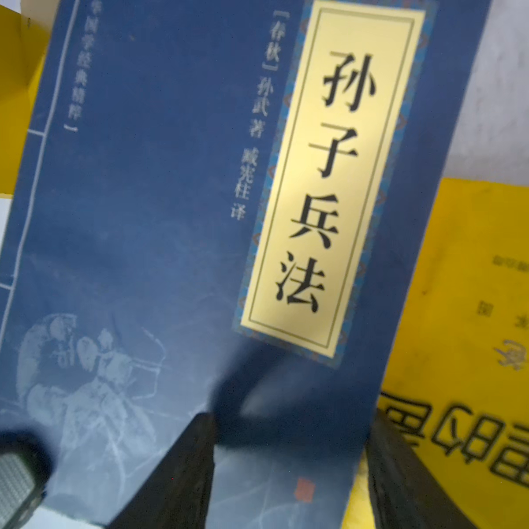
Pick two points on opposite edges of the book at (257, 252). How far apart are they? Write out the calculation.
Physical size ≈ 13.2 cm
Edge pixels: (14, 194), (407, 289)
Size in pixels = sqrt((407 - 14)^2 + (289 - 194)^2) = 404 px
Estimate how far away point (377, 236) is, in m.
0.082
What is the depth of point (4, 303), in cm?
10.4
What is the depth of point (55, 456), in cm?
10.2
